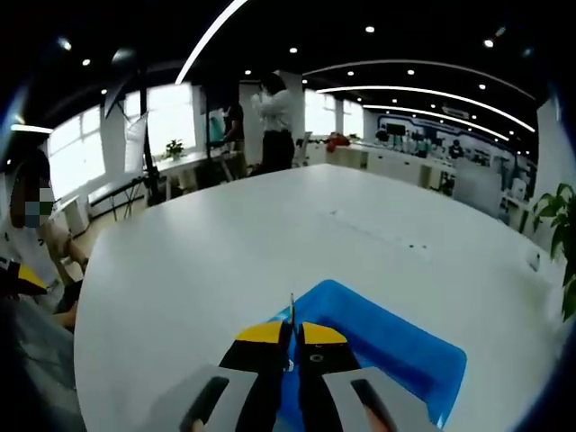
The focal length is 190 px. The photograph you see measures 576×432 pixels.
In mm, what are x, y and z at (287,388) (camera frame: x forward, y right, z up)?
(123, -2, -138)

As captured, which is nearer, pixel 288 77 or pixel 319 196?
pixel 319 196

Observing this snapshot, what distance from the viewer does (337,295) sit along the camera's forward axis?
0.568ft

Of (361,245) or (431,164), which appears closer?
(361,245)

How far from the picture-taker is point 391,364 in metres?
0.131

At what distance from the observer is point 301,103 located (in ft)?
10.823

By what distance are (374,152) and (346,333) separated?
2.518m

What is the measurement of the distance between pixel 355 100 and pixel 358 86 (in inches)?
41.79

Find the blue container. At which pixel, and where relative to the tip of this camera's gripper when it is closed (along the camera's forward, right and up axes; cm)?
(388, 346), offset (1.4, 8.9, -5.0)

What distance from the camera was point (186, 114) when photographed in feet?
10.735

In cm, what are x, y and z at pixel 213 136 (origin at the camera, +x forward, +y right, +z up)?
(144.0, -67.6, 82.0)

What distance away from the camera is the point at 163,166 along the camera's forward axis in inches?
71.04

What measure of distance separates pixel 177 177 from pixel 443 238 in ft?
10.596

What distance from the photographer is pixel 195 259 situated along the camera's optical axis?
294 mm

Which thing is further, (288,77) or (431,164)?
(288,77)

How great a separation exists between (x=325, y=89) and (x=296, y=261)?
5228 millimetres

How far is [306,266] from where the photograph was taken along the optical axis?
0.279 meters

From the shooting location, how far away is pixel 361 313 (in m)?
0.157

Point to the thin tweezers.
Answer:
(292, 311)
